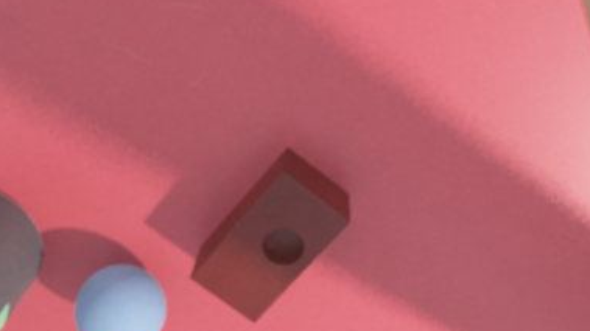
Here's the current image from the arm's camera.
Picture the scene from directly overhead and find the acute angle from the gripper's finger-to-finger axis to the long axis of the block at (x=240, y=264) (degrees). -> 52
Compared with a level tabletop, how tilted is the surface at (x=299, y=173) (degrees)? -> 89
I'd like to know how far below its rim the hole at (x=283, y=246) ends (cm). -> 1.0
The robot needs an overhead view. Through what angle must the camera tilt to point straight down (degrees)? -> 23
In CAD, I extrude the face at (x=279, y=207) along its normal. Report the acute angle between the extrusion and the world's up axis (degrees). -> 0
